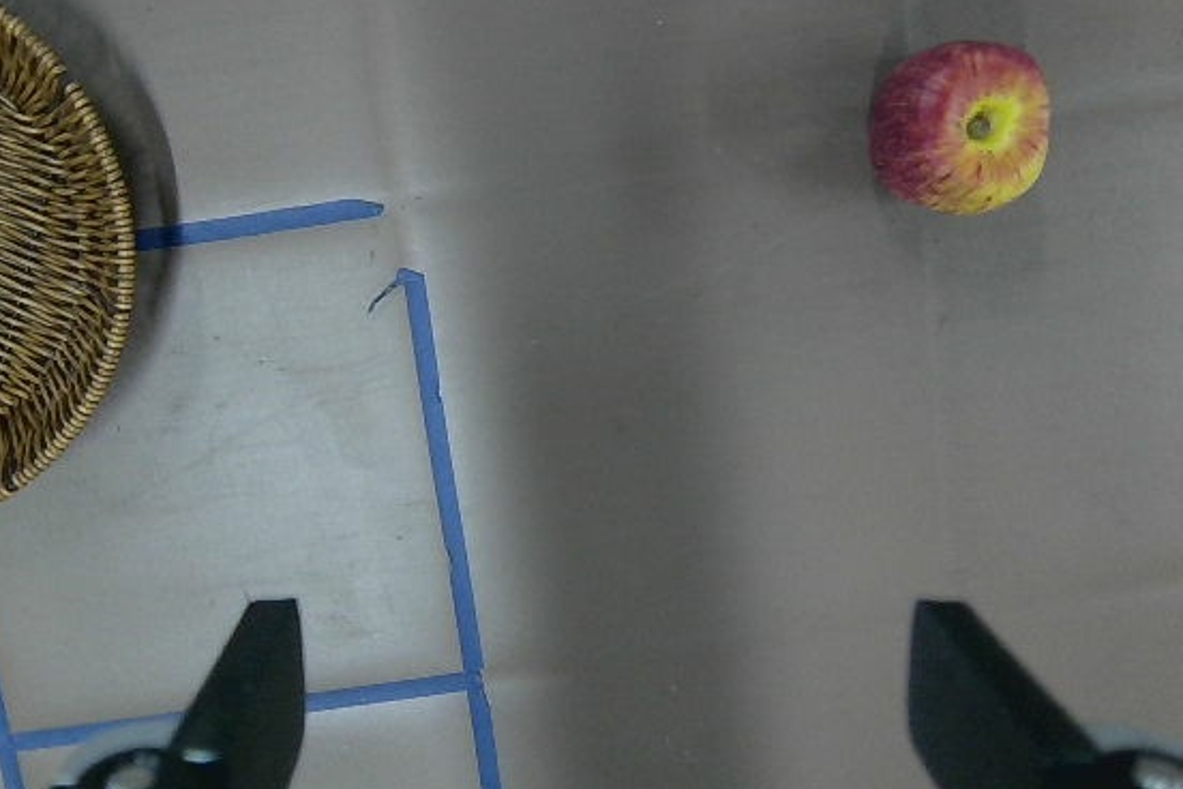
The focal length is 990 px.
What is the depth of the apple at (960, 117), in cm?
39.1
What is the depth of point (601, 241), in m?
0.46
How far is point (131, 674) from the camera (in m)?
0.48
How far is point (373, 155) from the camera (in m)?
0.45
